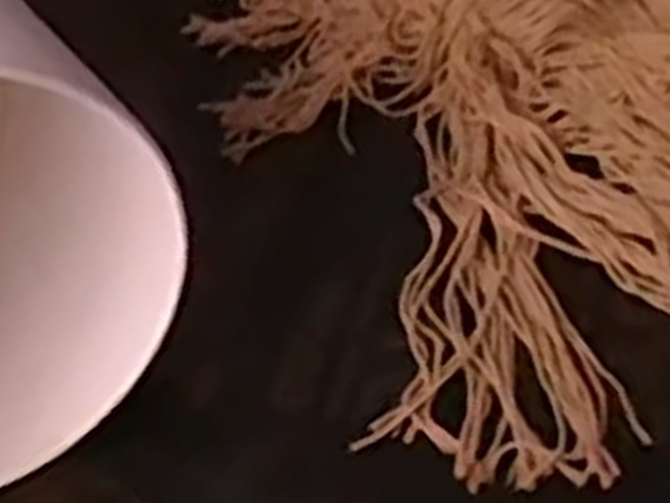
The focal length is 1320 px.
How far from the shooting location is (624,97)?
57.7 cm

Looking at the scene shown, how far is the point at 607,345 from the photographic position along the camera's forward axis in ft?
1.556

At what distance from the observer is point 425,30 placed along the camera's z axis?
61.2cm

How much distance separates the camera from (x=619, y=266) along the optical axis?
0.504 metres

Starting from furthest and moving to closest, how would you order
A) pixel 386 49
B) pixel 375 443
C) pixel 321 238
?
pixel 386 49, pixel 321 238, pixel 375 443

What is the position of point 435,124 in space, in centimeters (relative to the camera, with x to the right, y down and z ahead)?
(4.4, -5.6, 58.1)

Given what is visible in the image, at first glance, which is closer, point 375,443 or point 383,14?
point 375,443

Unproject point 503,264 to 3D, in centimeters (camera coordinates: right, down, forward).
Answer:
(6.6, 0.5, 51.3)

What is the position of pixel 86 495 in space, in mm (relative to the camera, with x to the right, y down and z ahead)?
(-85, 84, 459)

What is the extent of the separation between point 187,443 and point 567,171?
0.633ft

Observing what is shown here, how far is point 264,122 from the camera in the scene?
0.601 meters

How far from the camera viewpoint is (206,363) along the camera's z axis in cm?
49.5

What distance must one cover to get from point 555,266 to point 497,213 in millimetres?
37

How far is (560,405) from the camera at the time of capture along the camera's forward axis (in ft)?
1.499

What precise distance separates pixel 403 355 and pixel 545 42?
184 mm

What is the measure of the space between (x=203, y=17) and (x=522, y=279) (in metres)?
0.255

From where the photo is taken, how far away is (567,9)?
0.593m

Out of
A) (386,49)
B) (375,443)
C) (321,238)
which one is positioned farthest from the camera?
(386,49)

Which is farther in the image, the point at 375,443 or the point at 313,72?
the point at 313,72

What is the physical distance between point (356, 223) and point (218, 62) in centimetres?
15.0

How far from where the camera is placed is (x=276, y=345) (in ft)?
1.637

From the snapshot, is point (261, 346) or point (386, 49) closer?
point (261, 346)

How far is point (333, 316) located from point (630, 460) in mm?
130
